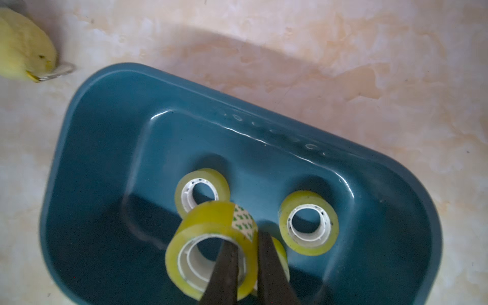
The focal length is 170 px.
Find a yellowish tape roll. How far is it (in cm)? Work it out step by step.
Pixel: (314, 244)
Edge pixels: (279, 224), (338, 222)
Span in the image = √((338 - 279)² + (224 - 222)²) = 59 px
Real span ≈ 4.9 cm
Distance from the camera = focal length · real span / span in the image = 170 · 4.9 / 59 = 14.1 cm
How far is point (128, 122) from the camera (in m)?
0.161
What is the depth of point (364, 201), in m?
0.148
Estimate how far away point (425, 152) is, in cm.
15.0
